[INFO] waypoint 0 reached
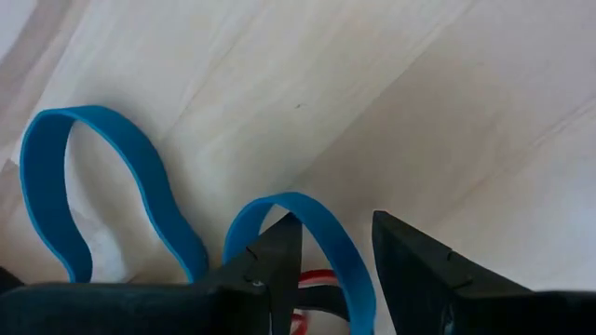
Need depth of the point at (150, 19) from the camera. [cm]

The camera depth at the point at (150, 19) is 10.1 cm.

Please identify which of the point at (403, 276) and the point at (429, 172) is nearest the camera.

Between the point at (403, 276) and the point at (429, 172), the one closer to the camera is the point at (403, 276).

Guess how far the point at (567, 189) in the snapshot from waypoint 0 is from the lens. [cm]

The point at (567, 189) in the snapshot from waypoint 0 appears at a camera distance of 10.3 cm.

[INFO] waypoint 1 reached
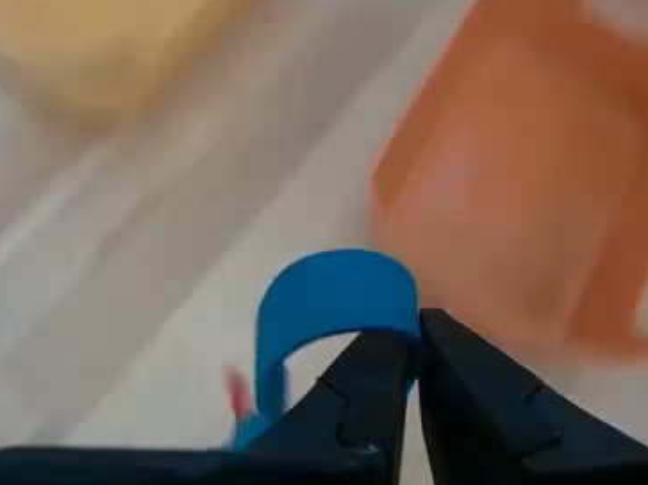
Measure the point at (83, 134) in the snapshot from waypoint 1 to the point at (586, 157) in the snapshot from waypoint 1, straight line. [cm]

distance from the point at (83, 134) in the snapshot from waypoint 1 to the point at (586, 157) in the snapshot from waypoint 1 is roughly 29.2 cm

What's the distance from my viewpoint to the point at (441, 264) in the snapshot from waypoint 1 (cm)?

The camera's distance to the point at (441, 264) in the snapshot from waypoint 1 comes out to 31.3 cm.

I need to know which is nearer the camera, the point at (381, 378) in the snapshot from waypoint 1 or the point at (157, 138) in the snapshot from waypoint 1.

Checking the point at (381, 378) in the snapshot from waypoint 1 against the point at (157, 138) in the snapshot from waypoint 1, the one with less depth is the point at (381, 378) in the snapshot from waypoint 1.

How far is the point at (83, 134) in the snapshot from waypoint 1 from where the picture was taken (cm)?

The distance between the lens and the point at (83, 134) in the snapshot from waypoint 1 is 31.7 cm.

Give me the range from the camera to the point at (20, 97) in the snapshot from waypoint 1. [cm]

The point at (20, 97) in the snapshot from waypoint 1 appears at a camera distance of 31.9 cm.

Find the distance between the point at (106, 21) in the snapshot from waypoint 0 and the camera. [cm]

The point at (106, 21) in the snapshot from waypoint 0 is at a depth of 10.3 cm.

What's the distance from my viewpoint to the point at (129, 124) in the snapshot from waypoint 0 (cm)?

The point at (129, 124) in the snapshot from waypoint 0 lies at roughly 11.3 cm from the camera.

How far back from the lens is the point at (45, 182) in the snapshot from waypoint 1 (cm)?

By my estimate, the point at (45, 182) in the snapshot from waypoint 1 is 30.5 cm from the camera.

